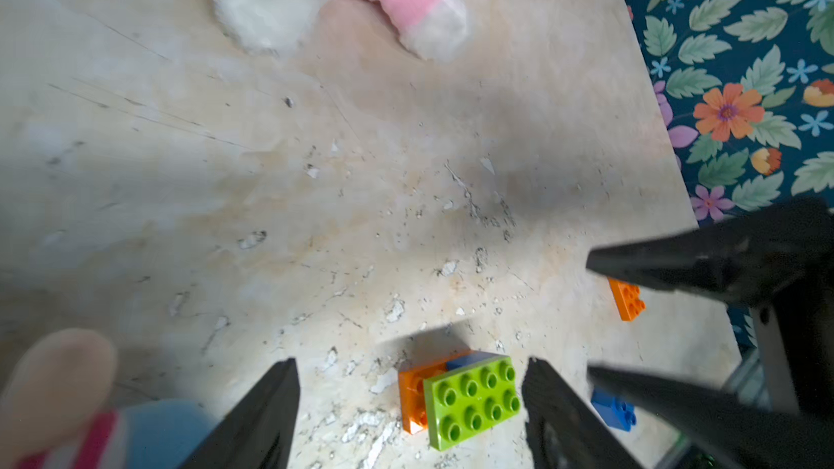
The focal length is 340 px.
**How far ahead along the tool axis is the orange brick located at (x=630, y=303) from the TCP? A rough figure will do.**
Roughly 0.21 m

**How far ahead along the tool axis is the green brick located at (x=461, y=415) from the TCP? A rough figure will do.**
Roughly 0.05 m

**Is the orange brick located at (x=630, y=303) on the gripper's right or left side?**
Right

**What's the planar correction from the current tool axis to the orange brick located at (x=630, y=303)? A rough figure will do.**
0.23 m right; 0.19 m down

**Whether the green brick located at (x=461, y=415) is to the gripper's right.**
Yes

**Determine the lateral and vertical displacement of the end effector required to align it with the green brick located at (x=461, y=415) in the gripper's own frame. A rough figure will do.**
0.03 m right; 0.11 m down

